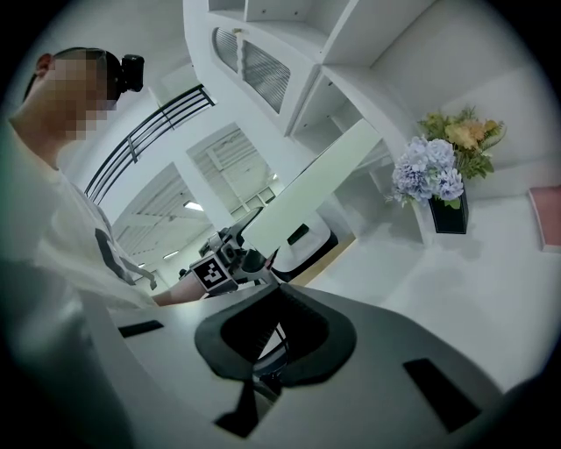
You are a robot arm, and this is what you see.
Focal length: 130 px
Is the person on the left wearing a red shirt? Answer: No, the shirt is white.
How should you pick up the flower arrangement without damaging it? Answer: Grip the dark pot gently by its sides and keep it upright, without squeezing the blooms.
Say how far the spot at (176, 119) is from the spot at (315, 180). Use cm. Answer: about 276.7 cm
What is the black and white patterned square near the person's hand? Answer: It looks like a printed square marker attached to a device.
